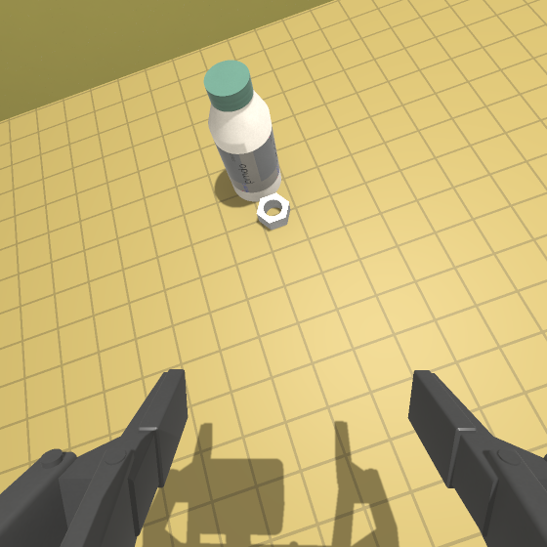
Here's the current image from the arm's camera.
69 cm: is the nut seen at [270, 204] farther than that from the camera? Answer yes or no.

no

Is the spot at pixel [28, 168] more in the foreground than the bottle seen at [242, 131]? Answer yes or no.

no

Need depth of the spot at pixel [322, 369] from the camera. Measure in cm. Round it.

I'd say 27 cm.

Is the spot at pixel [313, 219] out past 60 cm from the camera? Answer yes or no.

no

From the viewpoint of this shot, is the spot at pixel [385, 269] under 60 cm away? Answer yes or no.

yes

